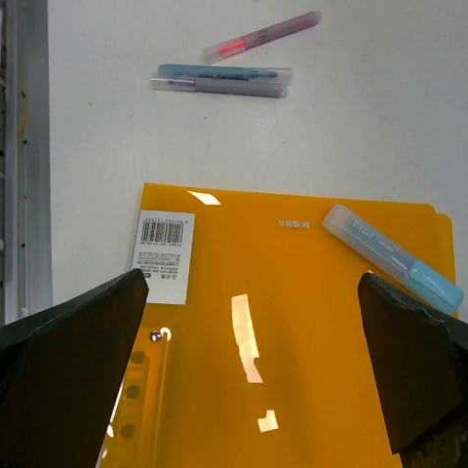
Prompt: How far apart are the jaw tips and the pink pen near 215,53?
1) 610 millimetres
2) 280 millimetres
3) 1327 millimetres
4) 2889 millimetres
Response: 2

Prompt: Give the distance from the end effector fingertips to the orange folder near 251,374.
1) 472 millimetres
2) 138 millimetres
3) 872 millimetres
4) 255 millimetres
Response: 2

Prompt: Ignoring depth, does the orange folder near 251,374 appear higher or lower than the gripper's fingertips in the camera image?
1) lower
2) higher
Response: 1

